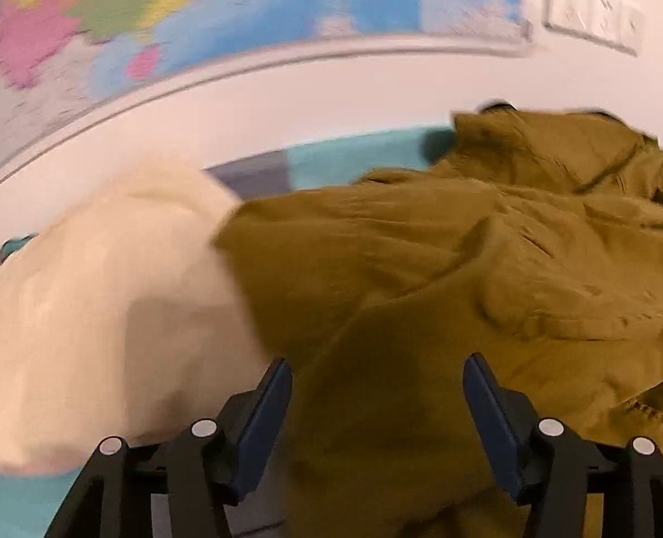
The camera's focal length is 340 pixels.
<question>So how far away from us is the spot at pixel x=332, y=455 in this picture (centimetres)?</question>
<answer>13.7</answer>
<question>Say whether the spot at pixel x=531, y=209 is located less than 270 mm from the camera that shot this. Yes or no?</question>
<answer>Yes.</answer>
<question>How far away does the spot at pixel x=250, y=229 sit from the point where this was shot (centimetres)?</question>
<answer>20.0</answer>
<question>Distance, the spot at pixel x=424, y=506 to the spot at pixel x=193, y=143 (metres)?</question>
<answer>0.353</answer>
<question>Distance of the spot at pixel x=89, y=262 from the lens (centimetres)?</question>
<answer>18.3</answer>
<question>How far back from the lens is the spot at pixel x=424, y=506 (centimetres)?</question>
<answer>11.0</answer>
